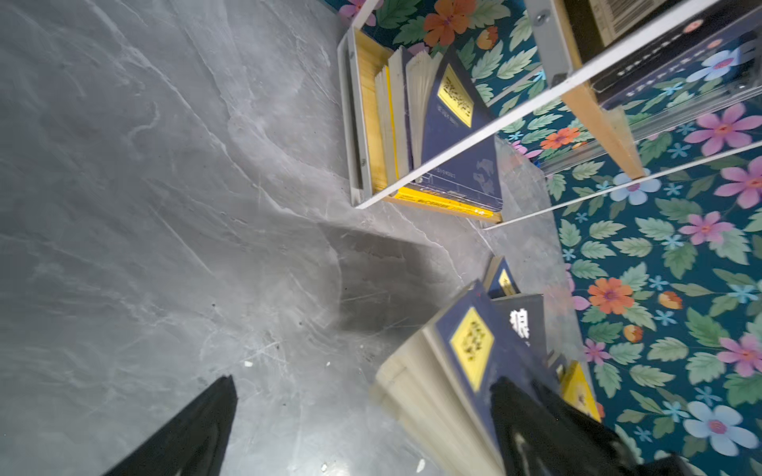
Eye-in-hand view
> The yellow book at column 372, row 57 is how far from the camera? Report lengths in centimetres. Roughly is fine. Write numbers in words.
thirty-two centimetres
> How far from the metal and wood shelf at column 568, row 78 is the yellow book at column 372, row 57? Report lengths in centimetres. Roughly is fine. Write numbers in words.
twenty-four centimetres
